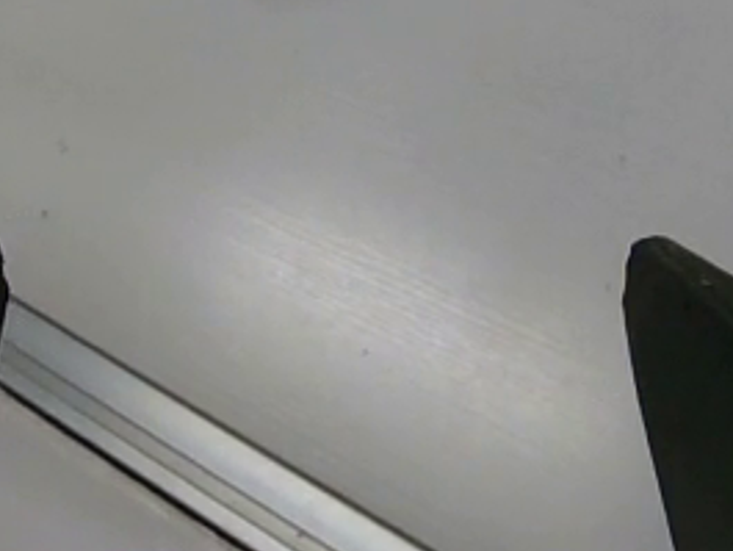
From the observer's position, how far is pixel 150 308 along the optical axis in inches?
21.99

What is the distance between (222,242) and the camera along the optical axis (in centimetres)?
55.7

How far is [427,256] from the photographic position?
52.3cm

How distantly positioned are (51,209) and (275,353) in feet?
0.526

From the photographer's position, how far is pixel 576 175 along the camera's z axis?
1.679 ft

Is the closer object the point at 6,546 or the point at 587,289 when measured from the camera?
the point at 587,289

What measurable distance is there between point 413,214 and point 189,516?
0.175 metres

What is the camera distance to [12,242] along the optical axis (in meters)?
0.596

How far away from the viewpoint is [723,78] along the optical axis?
0.504 m

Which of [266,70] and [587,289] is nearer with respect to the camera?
[587,289]

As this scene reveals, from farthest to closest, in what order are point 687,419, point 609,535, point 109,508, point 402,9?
point 402,9, point 109,508, point 609,535, point 687,419

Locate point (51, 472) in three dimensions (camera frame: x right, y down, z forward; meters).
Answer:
(-0.154, 0.094, 0.544)

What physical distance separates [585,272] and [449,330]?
0.067 meters

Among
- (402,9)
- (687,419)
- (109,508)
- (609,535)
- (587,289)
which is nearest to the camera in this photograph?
(687,419)

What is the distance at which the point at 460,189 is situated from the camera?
52.7cm

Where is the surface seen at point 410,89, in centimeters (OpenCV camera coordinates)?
(2.2, -9.5, 55.0)

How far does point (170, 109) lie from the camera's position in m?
0.590

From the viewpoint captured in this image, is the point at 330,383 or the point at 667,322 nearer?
the point at 667,322

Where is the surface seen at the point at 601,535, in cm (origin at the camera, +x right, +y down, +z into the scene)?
(9.7, 10.5, 46.7)

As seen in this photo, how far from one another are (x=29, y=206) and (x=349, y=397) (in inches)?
8.60

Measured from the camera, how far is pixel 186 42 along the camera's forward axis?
0.599m

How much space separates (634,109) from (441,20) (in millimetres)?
112

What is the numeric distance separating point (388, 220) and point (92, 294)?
162mm
